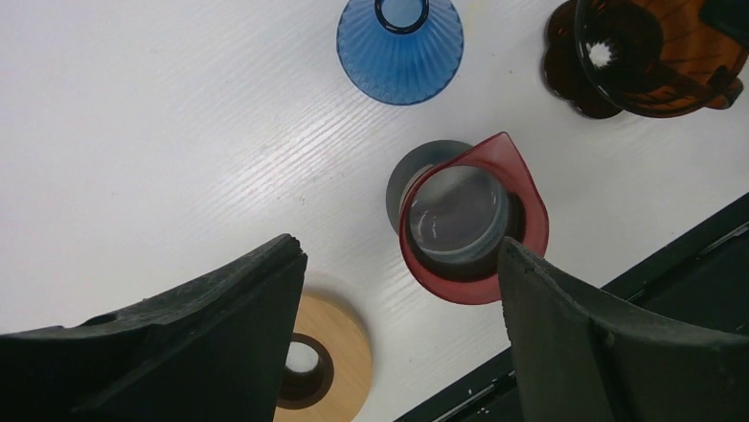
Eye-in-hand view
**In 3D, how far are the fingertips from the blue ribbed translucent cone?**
17.5 centimetres

